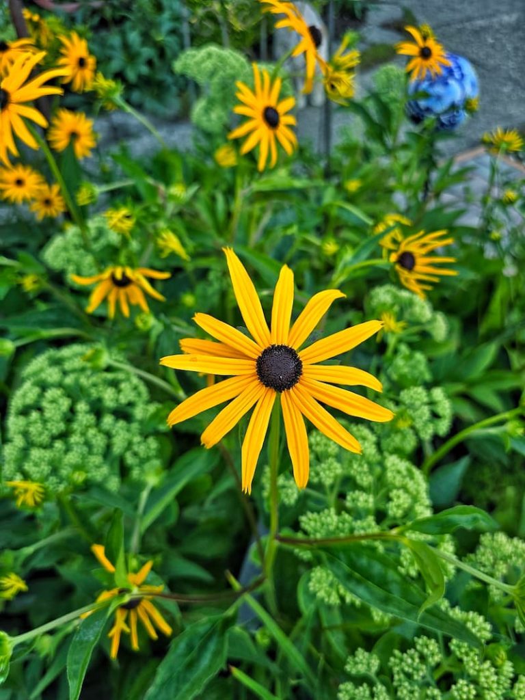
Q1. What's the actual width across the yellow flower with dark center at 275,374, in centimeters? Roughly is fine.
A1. 8 centimeters

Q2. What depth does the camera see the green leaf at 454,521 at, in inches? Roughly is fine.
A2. 12 inches

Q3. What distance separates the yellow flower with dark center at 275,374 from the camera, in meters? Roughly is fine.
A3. 0.28 meters

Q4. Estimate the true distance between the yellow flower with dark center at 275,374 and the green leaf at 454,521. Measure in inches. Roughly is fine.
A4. 4 inches

